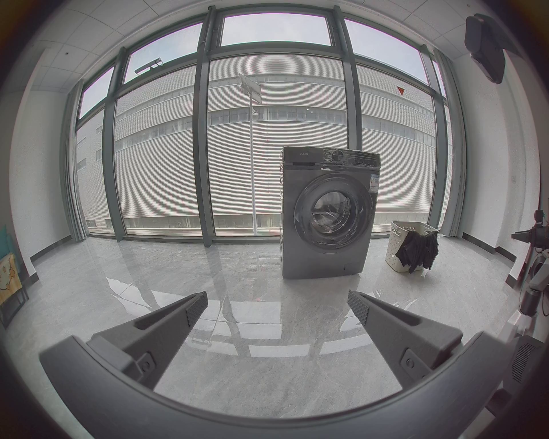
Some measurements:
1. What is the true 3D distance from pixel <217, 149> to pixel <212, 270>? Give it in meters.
1.140
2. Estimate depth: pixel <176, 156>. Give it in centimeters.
133.9
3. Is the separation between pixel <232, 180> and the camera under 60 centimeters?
no
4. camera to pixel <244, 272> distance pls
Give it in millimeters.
1075
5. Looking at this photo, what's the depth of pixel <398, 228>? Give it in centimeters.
92.6
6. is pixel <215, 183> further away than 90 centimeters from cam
yes
